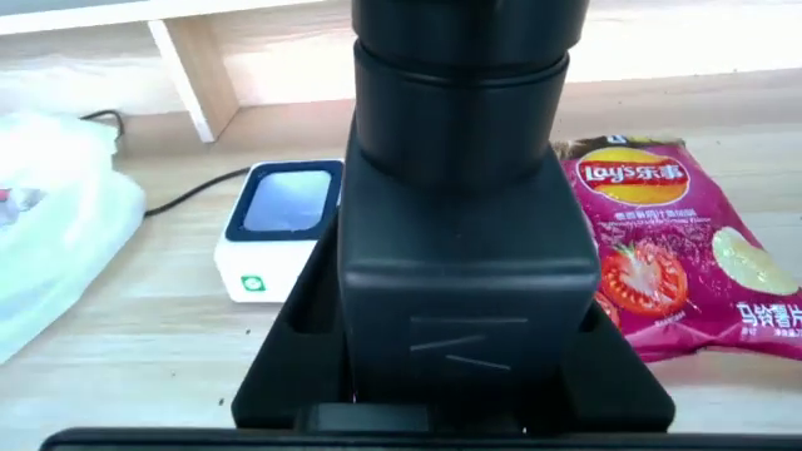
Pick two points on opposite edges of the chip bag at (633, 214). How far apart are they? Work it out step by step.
Real size ≈ 18.3 cm
Endpoints: (574, 141), (742, 348)
Apparent size = √((742 - 574)² + (348 - 141)²) = 267 px
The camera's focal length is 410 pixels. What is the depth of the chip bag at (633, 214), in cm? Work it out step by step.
Distance from the camera = focal length · real size / apparent size = 410 · 18.3 / 267 = 28.1 cm
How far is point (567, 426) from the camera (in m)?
0.07
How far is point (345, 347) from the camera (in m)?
0.08
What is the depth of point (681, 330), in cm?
23.3
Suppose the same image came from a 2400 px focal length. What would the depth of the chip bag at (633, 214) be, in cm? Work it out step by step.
Distance from the camera = focal length · real size / apparent size = 2400 · 18.3 / 267 = 164.5 cm
